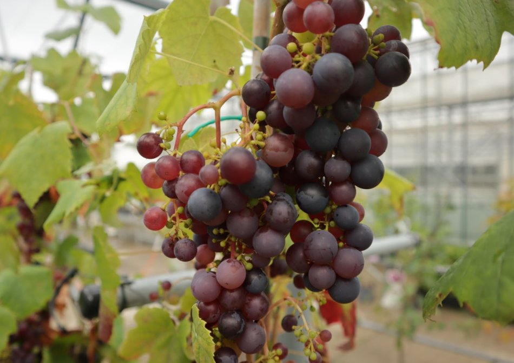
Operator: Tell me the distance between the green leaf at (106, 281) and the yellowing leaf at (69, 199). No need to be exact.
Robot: 8 cm.
